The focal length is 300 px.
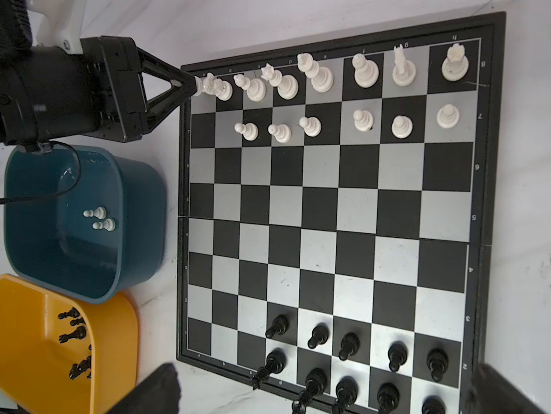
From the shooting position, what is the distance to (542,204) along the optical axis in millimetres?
196

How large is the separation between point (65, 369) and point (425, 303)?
53.9 centimetres

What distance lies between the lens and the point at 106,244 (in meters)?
0.47

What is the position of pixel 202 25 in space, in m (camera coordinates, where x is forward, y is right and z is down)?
(0.371, -0.082, -0.199)

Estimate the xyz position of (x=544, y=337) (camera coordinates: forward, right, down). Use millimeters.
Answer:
(197, 204, 93)

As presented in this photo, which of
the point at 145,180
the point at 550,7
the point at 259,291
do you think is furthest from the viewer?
the point at 145,180

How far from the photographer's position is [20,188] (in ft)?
1.59

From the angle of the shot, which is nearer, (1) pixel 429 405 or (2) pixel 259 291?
(1) pixel 429 405

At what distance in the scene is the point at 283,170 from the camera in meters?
0.29

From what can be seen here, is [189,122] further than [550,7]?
Yes

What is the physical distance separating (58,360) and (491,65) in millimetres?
664

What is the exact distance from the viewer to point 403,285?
0.23 metres

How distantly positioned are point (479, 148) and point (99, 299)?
400mm

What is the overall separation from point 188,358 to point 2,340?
1.096 ft

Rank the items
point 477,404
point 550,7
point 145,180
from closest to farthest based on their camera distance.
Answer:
point 477,404 → point 550,7 → point 145,180

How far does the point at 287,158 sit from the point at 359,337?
0.17m

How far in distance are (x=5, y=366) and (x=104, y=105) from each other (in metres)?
0.47

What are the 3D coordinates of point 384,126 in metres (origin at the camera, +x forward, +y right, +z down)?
(0.240, 0.091, -0.063)

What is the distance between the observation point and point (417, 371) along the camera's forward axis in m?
0.23

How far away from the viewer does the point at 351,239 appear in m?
0.26

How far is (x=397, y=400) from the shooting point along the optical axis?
234mm

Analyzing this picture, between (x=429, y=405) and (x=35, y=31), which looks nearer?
(x=429, y=405)

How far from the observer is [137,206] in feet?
1.20
